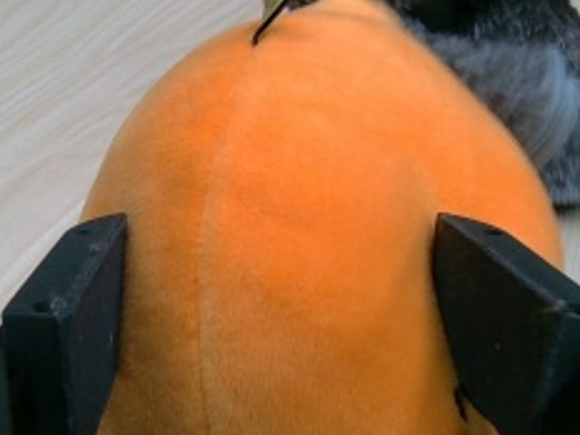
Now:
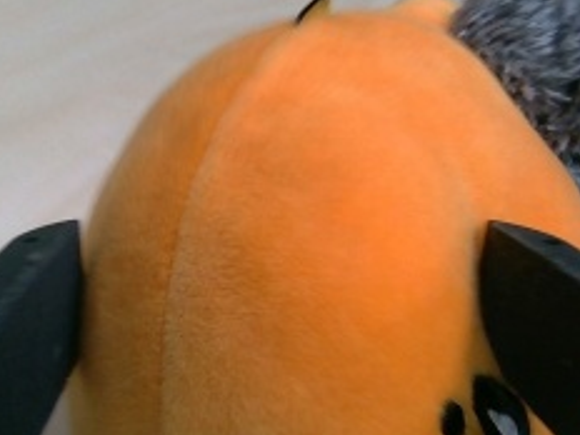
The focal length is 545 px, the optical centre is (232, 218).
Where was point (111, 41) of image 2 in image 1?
[63, 111]
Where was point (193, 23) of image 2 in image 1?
[142, 75]
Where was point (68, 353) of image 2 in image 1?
on the gripper
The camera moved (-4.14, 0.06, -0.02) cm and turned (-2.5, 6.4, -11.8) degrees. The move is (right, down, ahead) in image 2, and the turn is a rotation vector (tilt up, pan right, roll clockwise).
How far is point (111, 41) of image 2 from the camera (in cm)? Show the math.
Same point in image 1: (63, 111)
Lens distortion: small
Without the rotation = (63, 111) rotated by (2.5, -6.4, 11.8) degrees = (22, 41)
Shift in x = 22 − 111 = -89 px
Pixels from centre = 22 − 232 = -210 px
Depth = (focal length × move right − pixels from centre × move ahead) ÷ shift = (545 × (-4.14) − (-210) × (-0.02)) ÷ (-89) = (-2256.3 − 4.2) ÷ (-89) = -2260.5 ÷ (-89) = 25.4 cm
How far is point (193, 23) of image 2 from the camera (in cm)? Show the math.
Same point in image 1: (142, 75)
Lens distortion: small
Without the rotation = (142, 75) rotated by (2.5, -6.4, 11.8) degrees = (112, 24)
Shift in x = 112 − 193 = -81 px
Pixels from centre = 112 − 232 = -120 px
Depth = (focal length × move right − pixels from centre × move ahead) ÷ shift = (545 × (-4.14) − (-120) × (-0.02)) ÷ (-81) = (-2256.3 − 2.4) ÷ (-81) = -2258.7 ÷ (-81) = 27.9 cm
